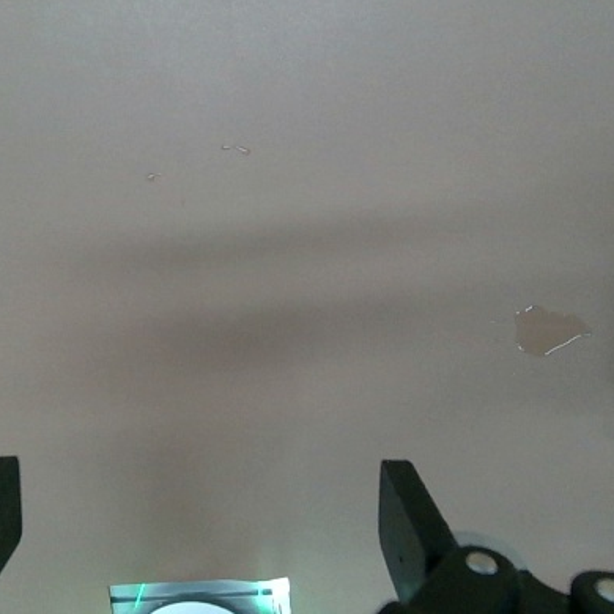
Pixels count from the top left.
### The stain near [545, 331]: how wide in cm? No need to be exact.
6 cm

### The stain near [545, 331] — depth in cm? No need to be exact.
57 cm

